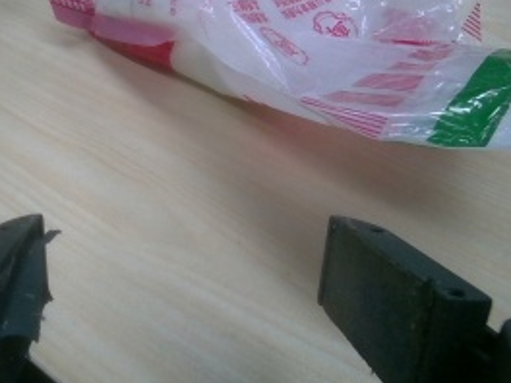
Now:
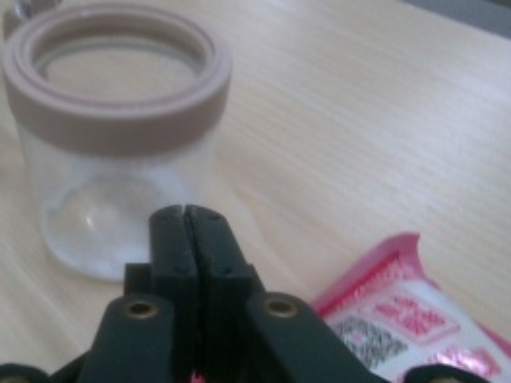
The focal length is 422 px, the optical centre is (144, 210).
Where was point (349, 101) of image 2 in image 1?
out of view
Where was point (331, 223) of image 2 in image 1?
out of view
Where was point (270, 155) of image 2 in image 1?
out of view
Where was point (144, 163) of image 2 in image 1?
out of view
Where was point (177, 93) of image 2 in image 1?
out of view
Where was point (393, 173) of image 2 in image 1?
out of view
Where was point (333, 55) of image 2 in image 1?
out of view
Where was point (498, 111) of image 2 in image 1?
out of view
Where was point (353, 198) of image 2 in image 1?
out of view
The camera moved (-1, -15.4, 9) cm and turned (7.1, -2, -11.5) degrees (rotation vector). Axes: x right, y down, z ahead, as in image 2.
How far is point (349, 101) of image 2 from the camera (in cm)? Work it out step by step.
Match in image 1: out of view, so can't triangulate
Depth ≈ 29.3 cm
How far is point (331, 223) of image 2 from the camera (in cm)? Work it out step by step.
Match in image 1: out of view, so can't triangulate
Depth ≈ 21.9 cm
